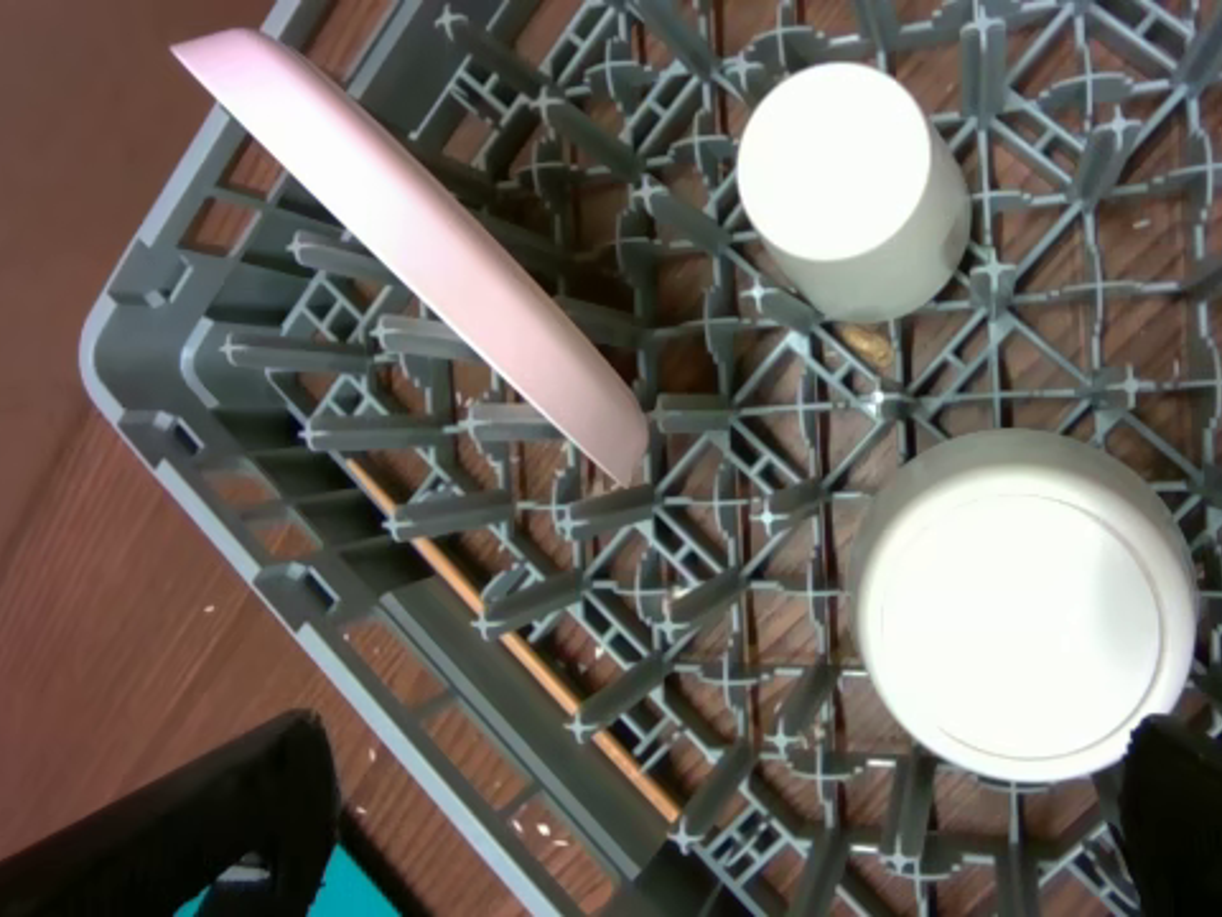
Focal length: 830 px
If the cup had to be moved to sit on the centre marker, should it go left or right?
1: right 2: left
2
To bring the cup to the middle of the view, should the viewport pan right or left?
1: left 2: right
2
